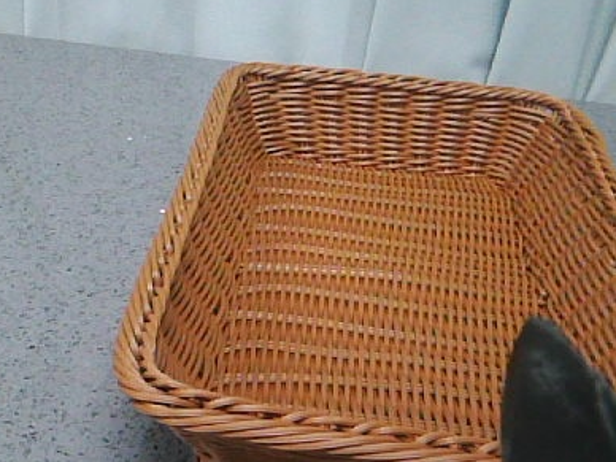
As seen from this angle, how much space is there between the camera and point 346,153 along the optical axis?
55.0cm

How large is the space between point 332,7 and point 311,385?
0.434 meters

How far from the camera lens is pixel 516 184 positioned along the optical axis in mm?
530

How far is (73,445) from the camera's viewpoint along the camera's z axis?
0.327 metres

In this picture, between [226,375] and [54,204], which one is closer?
[226,375]

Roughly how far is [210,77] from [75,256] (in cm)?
29.2

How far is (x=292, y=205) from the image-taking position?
0.495 metres

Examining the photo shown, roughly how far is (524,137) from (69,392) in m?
0.346

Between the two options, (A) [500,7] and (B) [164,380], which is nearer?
(B) [164,380]

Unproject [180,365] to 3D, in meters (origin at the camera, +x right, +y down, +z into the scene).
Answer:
(-0.054, 0.057, 0.326)

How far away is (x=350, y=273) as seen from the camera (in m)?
0.439

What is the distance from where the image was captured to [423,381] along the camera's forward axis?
1.224ft

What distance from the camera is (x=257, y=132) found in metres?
0.535

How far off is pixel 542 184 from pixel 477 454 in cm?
27.6

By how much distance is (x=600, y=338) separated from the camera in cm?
38.2

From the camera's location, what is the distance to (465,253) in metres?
0.473

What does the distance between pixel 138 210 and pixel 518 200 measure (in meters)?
0.246

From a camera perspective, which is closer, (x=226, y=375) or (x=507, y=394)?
(x=507, y=394)

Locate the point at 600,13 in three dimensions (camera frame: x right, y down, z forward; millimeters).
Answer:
(253, -188, 695)

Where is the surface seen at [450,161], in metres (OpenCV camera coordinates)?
(0.099, -0.049, 0.551)

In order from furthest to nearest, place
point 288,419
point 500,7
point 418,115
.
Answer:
point 500,7 > point 418,115 > point 288,419

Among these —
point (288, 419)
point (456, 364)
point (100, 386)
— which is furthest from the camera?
point (456, 364)

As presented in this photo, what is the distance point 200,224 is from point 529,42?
1.422ft
